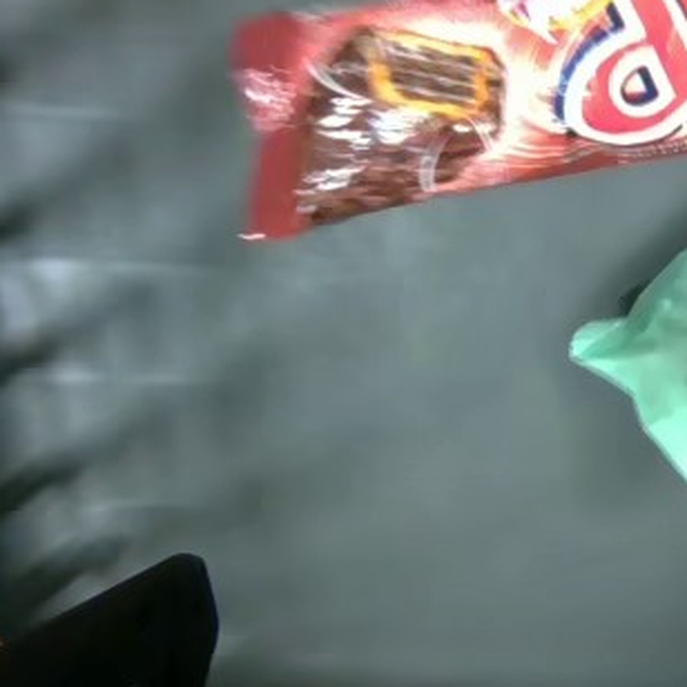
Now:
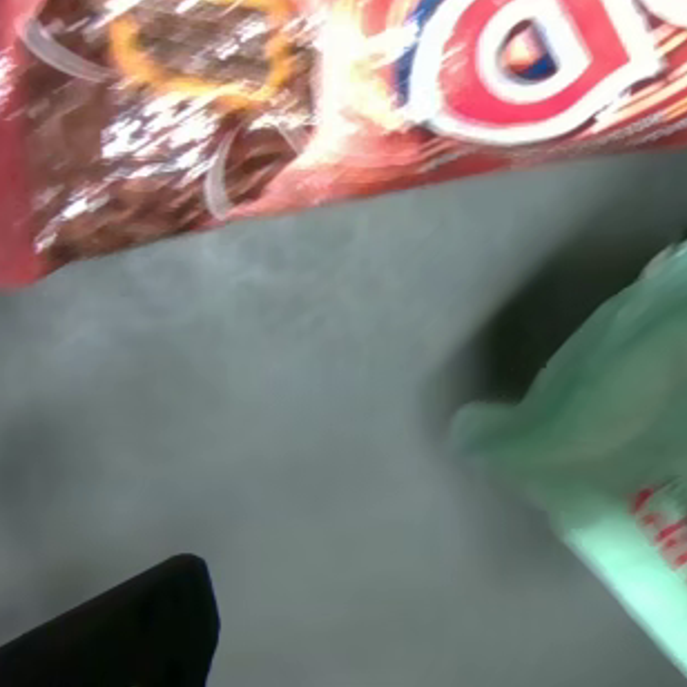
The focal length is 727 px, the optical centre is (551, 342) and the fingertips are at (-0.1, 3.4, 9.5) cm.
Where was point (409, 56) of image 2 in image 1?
[563, 88]
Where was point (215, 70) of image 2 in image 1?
[442, 94]
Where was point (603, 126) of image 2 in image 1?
[684, 133]
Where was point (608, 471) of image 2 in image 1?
[684, 364]
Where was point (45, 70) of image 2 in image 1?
[325, 94]
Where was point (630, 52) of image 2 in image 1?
out of view
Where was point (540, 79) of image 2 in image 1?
[645, 103]
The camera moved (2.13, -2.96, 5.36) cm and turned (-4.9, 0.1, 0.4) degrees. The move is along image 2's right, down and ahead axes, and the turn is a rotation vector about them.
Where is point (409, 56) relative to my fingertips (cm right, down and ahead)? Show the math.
In image 1: (563, 88)
Lens distortion: small
Without the rotation = (563, 88) rotated by (4.9, -0.1, -0.4) degrees = (560, 16)
Parallax in x = 560 - 409 = 151 px
Pixels from centre = 560 - 551 = 9 px
Depth = (focal length * move right - pixels from centre * move ahead) / parallax = (727 * 2.13 - 9 * 5.36) / 151 = (1548.51 - 48.24) / 151 = 1500.27 / 151 = 9.9 cm
Right of the camera = (x - centre x) * depth / focal length = (409 - 551) * 9.9 / 727 = -1.9 cm
Down from the camera = (y - centre y) * depth / focal length = (56 - 342) * 9.9 / 727 = -3.9 cm
From the fingertips = (right, down, depth) - fingertips = (-1.9, -3.9, 9.9) - (-0.1, 3.4, 9.5) = (-1.8, -7.3, 0.4) cm
Is that point where the fingertips would close? no
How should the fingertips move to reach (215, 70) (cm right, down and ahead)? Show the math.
In image 1: (442, 94)
Lens distortion: small
Without the rotation = (442, 94) rotated by (4.9, -0.1, -0.4) degrees = (435, 23)
Parallax in x = 435 - 215 = 220 px
Pixels from centre = 435 - 551 = -116 px
Depth = (focal length * move right - pixels from centre * move ahead) / parallax = (727 * 2.13 - (-116) * 5.36) / 220 = (1548.51 - (-621.76)) / 220 = 2170.27 / 220 = 9.9 cm
Right of the camera = (x - centre x) * depth / focal length = (215 - 551) * 9.9 / 727 = -4.6 cm
Down from the camera = (y - centre y) * depth / focal length = (70 - 342) * 9.9 / 727 = -3.7 cm
From the fingertips = (right, down, depth) - fingertips = (-4.6, -3.7, 9.9) - (-0.1, 3.4, 9.5) = (-4.5, -7.1, 0.4) cm
Is that point where the fingertips would close? no
